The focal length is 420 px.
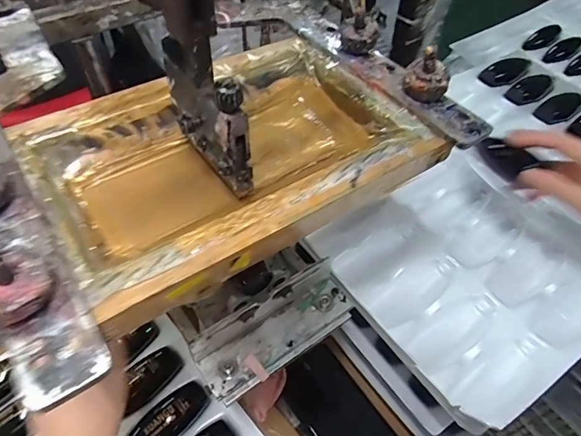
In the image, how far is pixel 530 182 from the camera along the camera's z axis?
388 mm

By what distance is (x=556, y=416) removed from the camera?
0.920 metres

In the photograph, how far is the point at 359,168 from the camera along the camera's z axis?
10.15 inches

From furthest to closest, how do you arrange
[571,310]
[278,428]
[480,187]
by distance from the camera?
[480,187]
[278,428]
[571,310]

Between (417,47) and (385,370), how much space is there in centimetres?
52.1

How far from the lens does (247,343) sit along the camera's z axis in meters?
0.351

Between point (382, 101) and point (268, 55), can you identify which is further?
point (268, 55)

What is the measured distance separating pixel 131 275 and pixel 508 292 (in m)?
0.360

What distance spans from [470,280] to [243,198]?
0.265 m

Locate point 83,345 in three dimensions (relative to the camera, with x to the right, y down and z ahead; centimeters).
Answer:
(-8.6, 5.3, 17.7)

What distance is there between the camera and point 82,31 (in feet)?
1.074

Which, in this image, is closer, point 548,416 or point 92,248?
point 92,248

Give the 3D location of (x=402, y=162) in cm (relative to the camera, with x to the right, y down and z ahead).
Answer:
(6.9, -3.4, 26.1)

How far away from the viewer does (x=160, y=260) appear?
0.211 meters

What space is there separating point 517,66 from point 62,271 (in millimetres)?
740

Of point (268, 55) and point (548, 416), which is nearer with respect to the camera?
point (268, 55)

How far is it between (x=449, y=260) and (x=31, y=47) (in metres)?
0.407

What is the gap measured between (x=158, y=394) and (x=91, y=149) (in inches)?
11.11

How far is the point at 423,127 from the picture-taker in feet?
0.931

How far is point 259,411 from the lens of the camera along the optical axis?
1.455 ft

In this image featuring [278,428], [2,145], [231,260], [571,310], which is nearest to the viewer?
[231,260]

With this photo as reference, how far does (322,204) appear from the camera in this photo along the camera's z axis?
0.783ft

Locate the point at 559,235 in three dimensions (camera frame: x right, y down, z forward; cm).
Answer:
(29.9, 2.0, 46.8)
